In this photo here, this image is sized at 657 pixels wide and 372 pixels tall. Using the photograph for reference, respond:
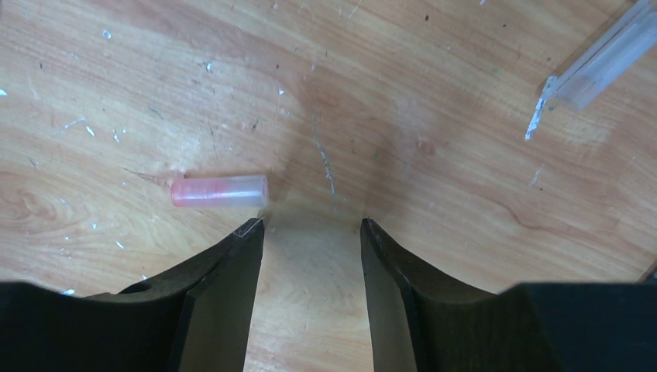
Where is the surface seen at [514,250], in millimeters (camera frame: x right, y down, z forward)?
(89, 31, 156)

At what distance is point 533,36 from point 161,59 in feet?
0.466

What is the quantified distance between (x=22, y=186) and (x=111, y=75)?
0.069 meters

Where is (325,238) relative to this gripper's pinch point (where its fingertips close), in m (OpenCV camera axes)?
(0.006, 0.006, 0.006)

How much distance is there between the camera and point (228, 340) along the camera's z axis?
9.4 centimetres

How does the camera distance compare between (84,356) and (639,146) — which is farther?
(639,146)

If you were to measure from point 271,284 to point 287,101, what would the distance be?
89mm

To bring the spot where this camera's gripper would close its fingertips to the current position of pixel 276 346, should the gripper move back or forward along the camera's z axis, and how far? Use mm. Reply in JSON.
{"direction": "forward", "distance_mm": 29}

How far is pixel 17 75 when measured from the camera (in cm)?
13.1

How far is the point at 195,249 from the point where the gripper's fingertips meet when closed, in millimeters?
57

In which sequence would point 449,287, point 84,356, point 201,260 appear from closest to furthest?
point 84,356
point 449,287
point 201,260

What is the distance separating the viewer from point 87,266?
162mm

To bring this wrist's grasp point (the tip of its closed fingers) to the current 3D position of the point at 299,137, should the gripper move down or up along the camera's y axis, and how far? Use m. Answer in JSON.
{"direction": "up", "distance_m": 0.039}

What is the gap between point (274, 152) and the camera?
0.141 metres

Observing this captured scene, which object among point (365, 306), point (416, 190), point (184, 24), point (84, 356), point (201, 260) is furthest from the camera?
point (365, 306)

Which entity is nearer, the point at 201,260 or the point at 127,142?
the point at 201,260

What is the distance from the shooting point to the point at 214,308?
3.23 inches

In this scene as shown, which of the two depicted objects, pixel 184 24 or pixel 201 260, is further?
pixel 184 24

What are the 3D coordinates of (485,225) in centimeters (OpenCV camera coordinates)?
(7.3, 1.9, 15.2)

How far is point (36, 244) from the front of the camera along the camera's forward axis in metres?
0.158

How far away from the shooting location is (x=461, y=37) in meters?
0.125

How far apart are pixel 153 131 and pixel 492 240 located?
0.158m

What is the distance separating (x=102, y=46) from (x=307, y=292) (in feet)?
0.451

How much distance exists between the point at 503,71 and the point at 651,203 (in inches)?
3.69

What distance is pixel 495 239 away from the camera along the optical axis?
15.4 cm

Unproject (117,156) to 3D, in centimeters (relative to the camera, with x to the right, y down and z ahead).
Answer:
(-9.0, -1.2, 14.2)

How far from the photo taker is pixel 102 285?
166 millimetres
